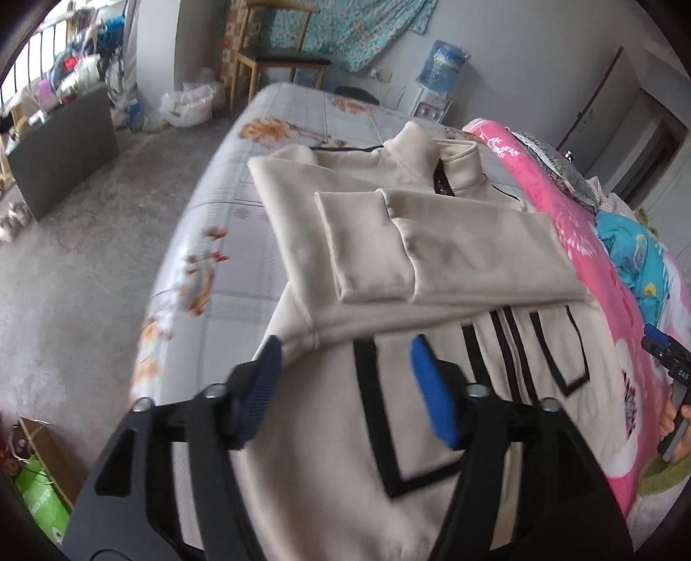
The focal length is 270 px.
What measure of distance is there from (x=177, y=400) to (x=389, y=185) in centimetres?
31.7

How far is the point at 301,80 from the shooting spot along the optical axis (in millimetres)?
1326

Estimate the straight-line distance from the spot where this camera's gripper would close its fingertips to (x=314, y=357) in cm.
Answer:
5.4

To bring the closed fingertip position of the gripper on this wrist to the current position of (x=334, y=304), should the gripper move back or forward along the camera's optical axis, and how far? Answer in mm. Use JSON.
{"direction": "forward", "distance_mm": 61}

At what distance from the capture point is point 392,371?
184 millimetres

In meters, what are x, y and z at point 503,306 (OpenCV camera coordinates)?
(0.171, 0.033, 0.254)

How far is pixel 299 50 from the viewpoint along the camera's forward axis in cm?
105.5

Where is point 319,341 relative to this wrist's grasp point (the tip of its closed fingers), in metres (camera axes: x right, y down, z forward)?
(-0.019, 0.010, 0.044)

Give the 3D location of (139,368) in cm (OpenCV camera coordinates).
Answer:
(-15.1, 6.7, 14.0)

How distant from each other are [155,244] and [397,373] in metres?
0.829

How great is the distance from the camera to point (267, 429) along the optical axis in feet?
0.439

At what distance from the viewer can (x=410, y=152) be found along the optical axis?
32.8 cm

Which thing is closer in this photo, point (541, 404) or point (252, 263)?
point (541, 404)

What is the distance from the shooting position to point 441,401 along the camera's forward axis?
0.076 meters

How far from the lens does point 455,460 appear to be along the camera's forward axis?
0.153 meters

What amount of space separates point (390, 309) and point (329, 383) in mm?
75

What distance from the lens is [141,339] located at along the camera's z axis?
155mm

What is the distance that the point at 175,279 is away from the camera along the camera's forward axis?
178 mm

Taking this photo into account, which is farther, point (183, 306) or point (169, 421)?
point (183, 306)

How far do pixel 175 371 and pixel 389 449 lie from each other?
152 mm

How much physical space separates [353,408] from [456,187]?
0.339 metres

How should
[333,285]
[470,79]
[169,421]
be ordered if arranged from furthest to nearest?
[470,79], [333,285], [169,421]

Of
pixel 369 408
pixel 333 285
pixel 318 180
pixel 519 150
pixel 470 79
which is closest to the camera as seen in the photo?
pixel 369 408

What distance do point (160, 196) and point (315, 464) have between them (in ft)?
3.335

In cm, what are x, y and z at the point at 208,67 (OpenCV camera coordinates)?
(-86.2, -129.5, 109.8)

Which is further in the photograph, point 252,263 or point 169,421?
point 252,263

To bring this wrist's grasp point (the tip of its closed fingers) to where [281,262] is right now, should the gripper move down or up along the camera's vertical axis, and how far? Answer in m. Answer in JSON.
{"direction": "up", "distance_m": 0.045}
